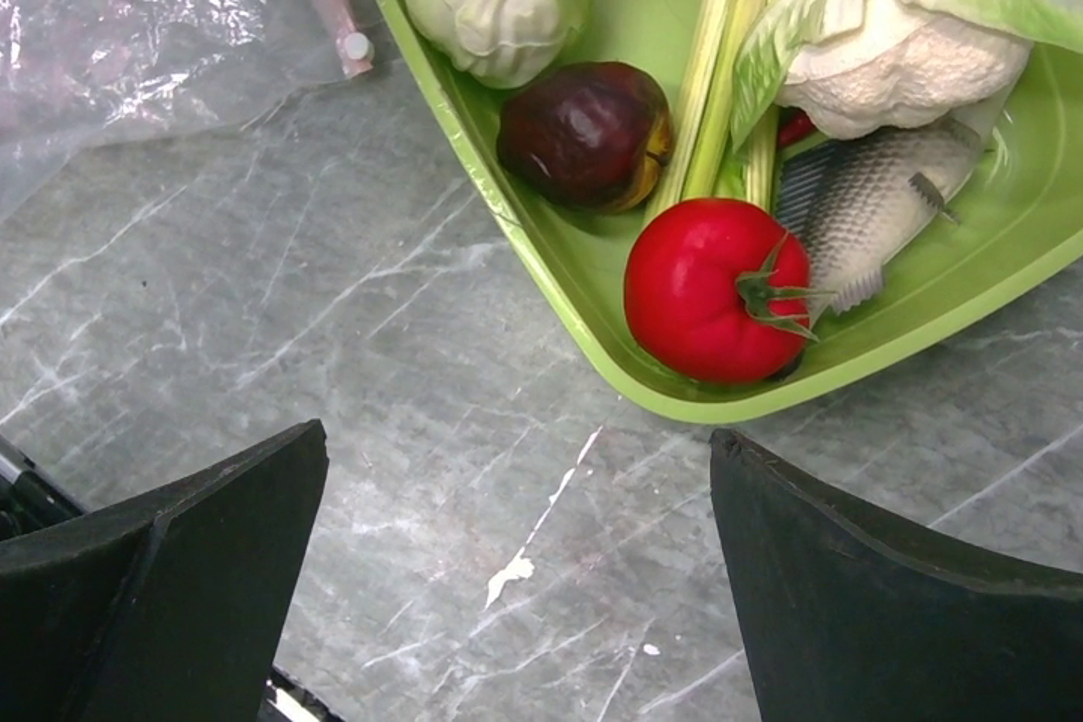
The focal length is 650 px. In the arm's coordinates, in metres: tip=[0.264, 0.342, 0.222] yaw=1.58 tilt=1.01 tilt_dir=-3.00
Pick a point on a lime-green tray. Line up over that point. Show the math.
Lime-green tray: at (1068, 179)
Spot straight below the gripper: (607, 440)
Offset right in the image ≈ 0.222 m
Offset up in the image ≈ 0.122 m
Image right, in the arm's axes = (cos(yaw), sin(yaw)) = (cos(1.58), sin(1.58)) = (-0.009, 1.000)
Image up, in the arm's axes = (-sin(yaw), cos(yaw)) = (-1.000, -0.009)
Move = offset right · image right + offset up · image up = 0.222 · (-0.009, 1.000) + 0.122 · (-1.000, -0.009) = (-0.124, 0.221) m
New position = tip + move = (0.264, 0.342) + (-0.124, 0.221) = (0.140, 0.563) m
Distance to move = √((-0.124)² + 0.221²) = 0.253 m
Lined up to begin with (within 0.02 m)? 0.253 ≥ 0.02, so no
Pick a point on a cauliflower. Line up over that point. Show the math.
Cauliflower: at (922, 60)
Spot straight below the gripper: (607, 440)
Offset right in the image ≈ 0.129 m
Offset up in the image ≈ 0.139 m
Image right, in the arm's axes = (cos(yaw), sin(yaw)) = (cos(1.58), sin(1.58)) = (-0.009, 1.000)
Image up, in the arm's axes = (-sin(yaw), cos(yaw)) = (-1.000, -0.009)
Move = offset right · image right + offset up · image up = 0.129 · (-0.009, 1.000) + 0.139 · (-1.000, -0.009) = (-0.140, 0.128) m
New position = tip + move = (0.264, 0.342) + (-0.140, 0.128) = (0.124, 0.470) m
Distance to move = √((-0.140)² + 0.128²) = 0.190 m
Lined up to begin with (within 0.02 m)? 0.190 ≥ 0.02, so no
